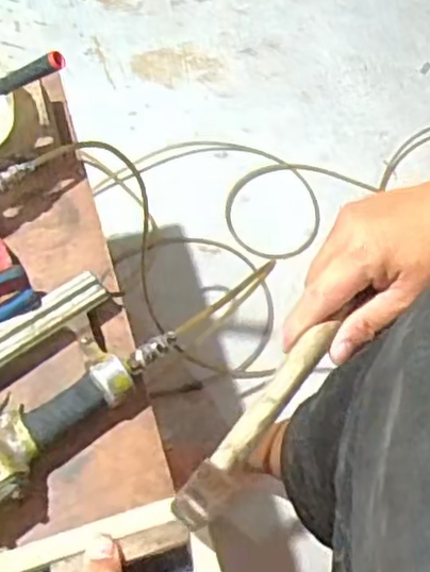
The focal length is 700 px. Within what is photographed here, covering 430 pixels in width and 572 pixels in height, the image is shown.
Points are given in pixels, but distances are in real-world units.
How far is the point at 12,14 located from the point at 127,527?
145.7 cm

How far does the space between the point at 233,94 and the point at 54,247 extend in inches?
34.64

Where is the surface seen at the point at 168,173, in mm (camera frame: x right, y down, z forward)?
(-97, -237, 1445)

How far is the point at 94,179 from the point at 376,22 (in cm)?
86.2

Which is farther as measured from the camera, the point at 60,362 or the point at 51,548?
the point at 60,362

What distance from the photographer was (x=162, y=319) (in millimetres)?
1288

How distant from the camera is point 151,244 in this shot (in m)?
1.377

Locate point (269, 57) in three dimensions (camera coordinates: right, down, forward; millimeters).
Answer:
(134, -557, 1636)

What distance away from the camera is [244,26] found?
164.5 cm

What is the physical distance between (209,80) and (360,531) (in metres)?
1.389

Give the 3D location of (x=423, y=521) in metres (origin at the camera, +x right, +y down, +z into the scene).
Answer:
(0.074, 0.082, 0.261)

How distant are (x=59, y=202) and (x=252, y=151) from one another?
0.732 metres

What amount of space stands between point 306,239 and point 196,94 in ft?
1.432

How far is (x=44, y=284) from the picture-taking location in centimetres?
81.2

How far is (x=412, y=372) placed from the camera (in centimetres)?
30.0

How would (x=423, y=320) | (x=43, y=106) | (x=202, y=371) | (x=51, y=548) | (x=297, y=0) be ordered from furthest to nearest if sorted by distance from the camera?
(x=297, y=0)
(x=202, y=371)
(x=43, y=106)
(x=51, y=548)
(x=423, y=320)

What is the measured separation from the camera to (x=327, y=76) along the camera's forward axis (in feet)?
5.363

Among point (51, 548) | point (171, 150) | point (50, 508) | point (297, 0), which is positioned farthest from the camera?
point (297, 0)

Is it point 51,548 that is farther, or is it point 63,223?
point 63,223

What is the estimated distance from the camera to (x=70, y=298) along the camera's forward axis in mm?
777

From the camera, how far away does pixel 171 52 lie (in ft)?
5.238

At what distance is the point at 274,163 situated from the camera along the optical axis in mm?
1499

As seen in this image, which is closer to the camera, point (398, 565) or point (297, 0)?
point (398, 565)
